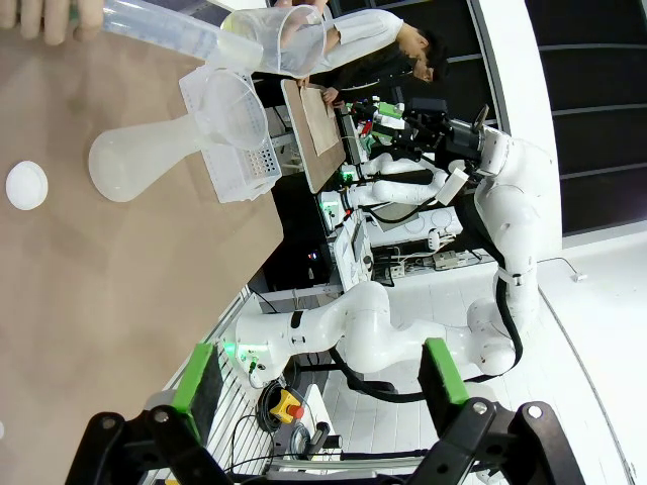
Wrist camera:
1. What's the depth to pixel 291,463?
Close to 89.3cm.
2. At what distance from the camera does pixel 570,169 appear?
The depth is 413.4cm.
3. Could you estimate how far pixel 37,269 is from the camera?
Depth: 31.0cm.
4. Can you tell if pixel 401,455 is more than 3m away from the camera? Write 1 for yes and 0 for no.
0
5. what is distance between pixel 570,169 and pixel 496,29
Just about 212.2cm.
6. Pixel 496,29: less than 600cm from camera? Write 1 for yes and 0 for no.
1
